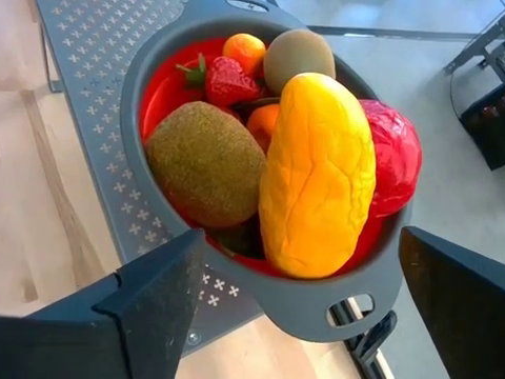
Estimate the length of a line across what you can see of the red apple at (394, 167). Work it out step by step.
True size ≈ 6.3 cm
Opposite edges: (389, 107), (398, 209)
Apparent size = √((398 - 389)² + (209 - 107)²) = 102 px
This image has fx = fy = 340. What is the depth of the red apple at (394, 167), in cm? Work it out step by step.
Distance = focal length × true size / apparent size = 340 × 6.3 / 102 = 21.0 cm
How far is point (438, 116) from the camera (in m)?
2.27
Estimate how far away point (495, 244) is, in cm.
197.3
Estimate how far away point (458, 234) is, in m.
1.87
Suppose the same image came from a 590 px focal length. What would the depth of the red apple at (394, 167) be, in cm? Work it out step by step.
Distance = focal length × true size / apparent size = 590 × 6.3 / 102 = 36.4 cm
